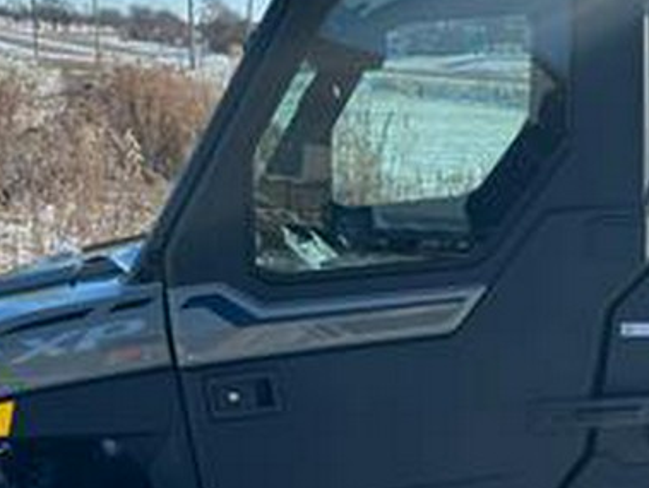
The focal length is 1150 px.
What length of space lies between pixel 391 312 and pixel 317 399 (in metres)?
0.28

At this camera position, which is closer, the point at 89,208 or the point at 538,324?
the point at 538,324

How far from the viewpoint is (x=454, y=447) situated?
270 cm

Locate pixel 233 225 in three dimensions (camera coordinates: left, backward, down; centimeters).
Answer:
(20, -274, -4)

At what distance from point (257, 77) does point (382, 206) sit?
46cm

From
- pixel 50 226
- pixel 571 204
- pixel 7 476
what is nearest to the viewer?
pixel 571 204

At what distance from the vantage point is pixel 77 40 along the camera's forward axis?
6167cm

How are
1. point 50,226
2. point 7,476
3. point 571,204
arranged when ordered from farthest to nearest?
point 50,226, point 7,476, point 571,204

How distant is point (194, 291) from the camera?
2.74 meters

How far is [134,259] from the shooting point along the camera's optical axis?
304 centimetres

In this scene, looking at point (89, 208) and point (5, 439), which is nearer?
point (5, 439)

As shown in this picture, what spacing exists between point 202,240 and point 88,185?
6826 millimetres

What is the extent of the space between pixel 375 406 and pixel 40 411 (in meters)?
0.81

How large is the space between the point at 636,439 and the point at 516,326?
1.34 ft

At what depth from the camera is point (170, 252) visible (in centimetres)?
276

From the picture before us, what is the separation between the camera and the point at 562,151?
2.63 metres

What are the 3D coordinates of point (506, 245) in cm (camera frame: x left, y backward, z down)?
(-42, -264, 0)

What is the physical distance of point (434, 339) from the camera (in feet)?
8.75

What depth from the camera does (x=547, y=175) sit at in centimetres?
264

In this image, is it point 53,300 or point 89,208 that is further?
point 89,208

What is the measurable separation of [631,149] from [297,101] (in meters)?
0.79

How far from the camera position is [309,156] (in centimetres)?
295

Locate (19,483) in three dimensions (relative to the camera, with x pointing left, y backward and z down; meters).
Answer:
(0.79, -3.11, 0.63)
